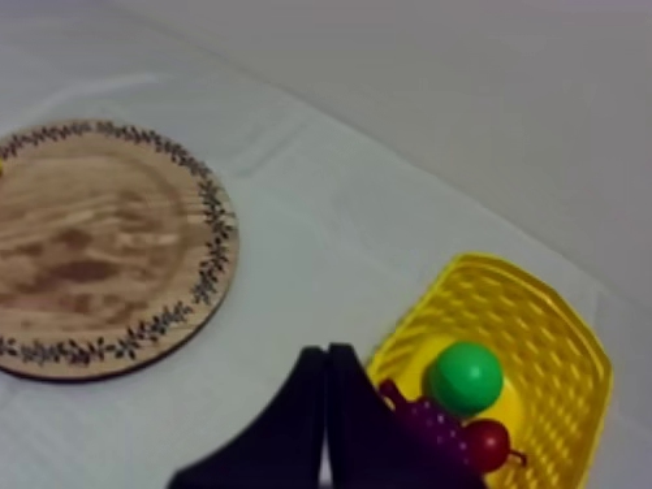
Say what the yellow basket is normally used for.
Holding or carrying items
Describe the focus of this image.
Slightly soft and blurry
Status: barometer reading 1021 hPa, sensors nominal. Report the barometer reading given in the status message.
1021 hPa
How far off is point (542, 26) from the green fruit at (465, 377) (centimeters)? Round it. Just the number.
41
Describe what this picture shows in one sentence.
A dark gripper reaches over a white surface with a round, leaf-bordered wooden board on the left and a yellow basket of toy-like fruit on the right.
